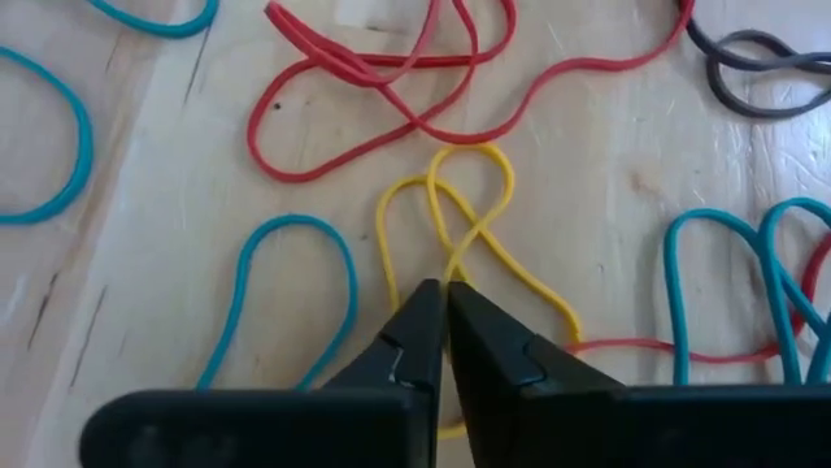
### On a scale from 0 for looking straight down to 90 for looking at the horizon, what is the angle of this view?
~13°.

